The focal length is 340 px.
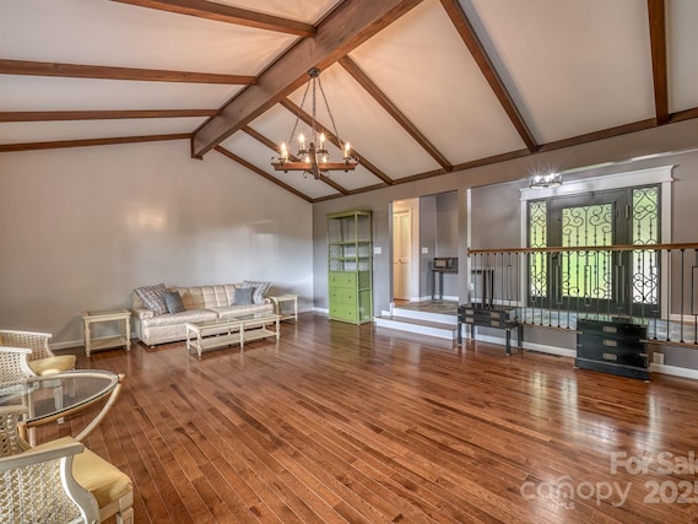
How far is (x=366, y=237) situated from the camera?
736cm

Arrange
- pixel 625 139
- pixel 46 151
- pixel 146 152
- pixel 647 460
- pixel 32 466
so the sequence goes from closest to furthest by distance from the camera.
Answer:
pixel 32 466, pixel 647 460, pixel 625 139, pixel 46 151, pixel 146 152

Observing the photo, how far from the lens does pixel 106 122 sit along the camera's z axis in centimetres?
472

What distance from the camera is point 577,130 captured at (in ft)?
13.6

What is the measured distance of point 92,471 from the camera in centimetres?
152

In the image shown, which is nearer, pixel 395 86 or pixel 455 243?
pixel 395 86

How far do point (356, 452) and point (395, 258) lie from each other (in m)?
6.35

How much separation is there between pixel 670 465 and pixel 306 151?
11.9ft

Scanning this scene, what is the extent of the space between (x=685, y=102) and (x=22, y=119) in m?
7.12

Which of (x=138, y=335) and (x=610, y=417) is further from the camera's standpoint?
(x=138, y=335)

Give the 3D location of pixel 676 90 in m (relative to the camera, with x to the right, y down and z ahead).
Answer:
(3.19, -1.67, 3.40)

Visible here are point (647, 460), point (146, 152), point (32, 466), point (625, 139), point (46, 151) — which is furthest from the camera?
point (146, 152)

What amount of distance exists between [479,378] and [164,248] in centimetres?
559

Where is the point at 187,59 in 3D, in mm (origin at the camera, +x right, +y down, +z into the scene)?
(-1640, -2049, 3464)

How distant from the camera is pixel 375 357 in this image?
465 centimetres

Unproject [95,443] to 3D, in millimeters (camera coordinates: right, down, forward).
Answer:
(-1917, 1370, 2573)

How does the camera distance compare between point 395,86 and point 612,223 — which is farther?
point 612,223

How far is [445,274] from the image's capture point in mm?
7959

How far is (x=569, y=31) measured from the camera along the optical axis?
3053 mm

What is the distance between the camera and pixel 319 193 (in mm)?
7992

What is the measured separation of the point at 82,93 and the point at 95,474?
3.94 m

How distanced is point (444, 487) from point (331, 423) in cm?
107

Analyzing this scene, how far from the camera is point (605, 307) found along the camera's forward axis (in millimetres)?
5659
